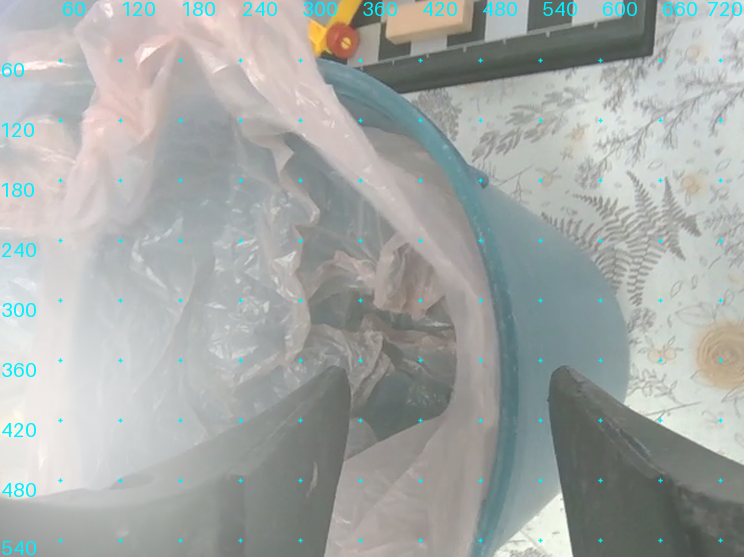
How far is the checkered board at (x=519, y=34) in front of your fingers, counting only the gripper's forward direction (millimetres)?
353 mm.
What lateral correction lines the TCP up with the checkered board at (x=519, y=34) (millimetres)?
Right: 52 mm.
